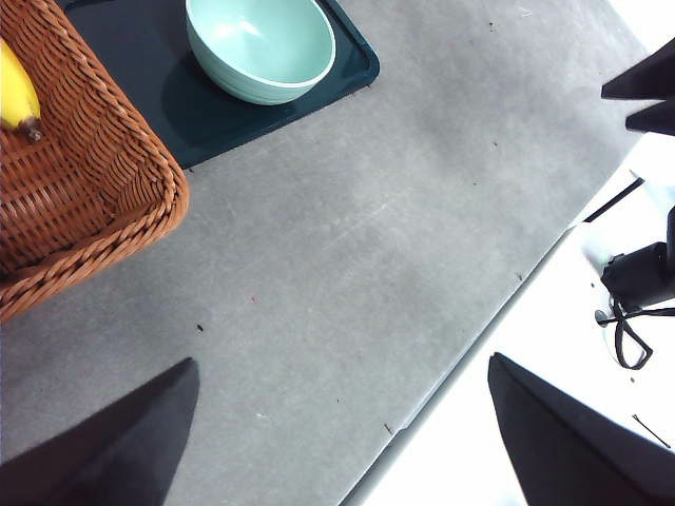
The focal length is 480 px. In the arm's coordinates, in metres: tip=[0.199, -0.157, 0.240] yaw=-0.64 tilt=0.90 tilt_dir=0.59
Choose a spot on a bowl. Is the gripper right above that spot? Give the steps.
Bowl: pixel (266, 50)
Where the gripper would land: (213, 449)
Error right in the image ≈ 0.004 m
Error up in the image ≈ 0.338 m
Image right, in the arm's axes = (cos(yaw), sin(yaw)) = (cos(-0.64), sin(-0.64)) = (0.802, -0.597)
Image up, in the arm's axes = (-sin(yaw), cos(yaw)) = (0.597, 0.802)
Move = error right × image right + error up × image up = 0.004 × (0.802, -0.597) + 0.338 × (0.597, 0.802) = (0.205, 0.269) m
Goal = tip + move = (0.199, -0.157) + (0.205, 0.269) = (0.404, 0.112) m
Length of the move = √(0.205² + 0.269²) = 0.338 m
Lined up (within 0.02 m)? 0.338 ≥ 0.02, so no
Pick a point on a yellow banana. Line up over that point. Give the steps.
Yellow banana: pixel (19, 105)
Where the gripper would land: (213, 449)
Error right in the image ≈ -0.143 m
Error up in the image ≈ 0.177 m
Image right, in the arm's axes = (cos(yaw), sin(yaw)) = (cos(-0.64), sin(-0.64)) = (0.802, -0.597)
Image up, in the arm's axes = (-sin(yaw), cos(yaw)) = (0.597, 0.802)
Move = error right × image right + error up × image up = -0.143 × (0.802, -0.597) + 0.177 × (0.597, 0.802) = (-0.009, 0.227) m
Goal = tip + move = (0.199, -0.157) + (-0.009, 0.227) = (0.190, 0.070) m
Length of the move = √((-0.009)² + 0.227²) = 0.227 m
Lined up to begin with (within 0.02 m)? 0.227 ≥ 0.02, so no
